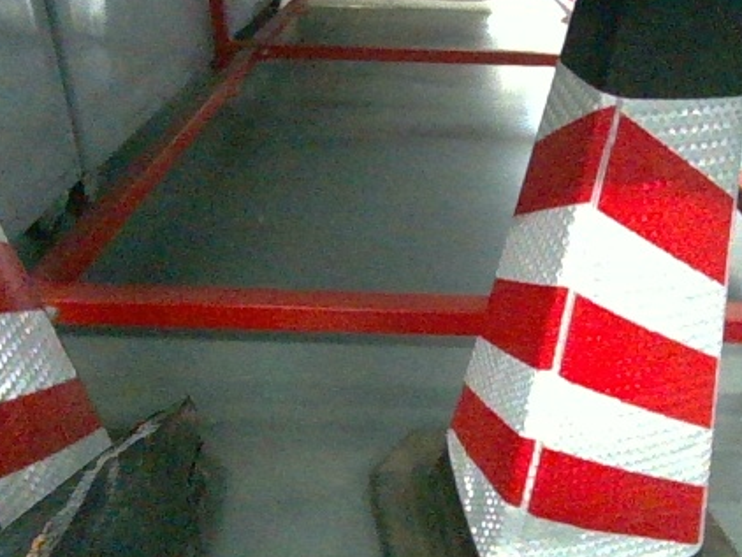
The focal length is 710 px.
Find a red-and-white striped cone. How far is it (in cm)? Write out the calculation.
Location: (579, 436)
Endpoints: (515, 211), (731, 233)
Apparent span = √((731 − 515)² + (233 − 211)²) = 217 px
Real span ≈ 16.0 cm
Depth = focal length × real span ÷ apparent span = 710 × 16.0 ÷ 217 = 52.4 cm
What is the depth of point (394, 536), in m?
0.73
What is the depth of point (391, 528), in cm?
73.6
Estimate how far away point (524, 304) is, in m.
0.56
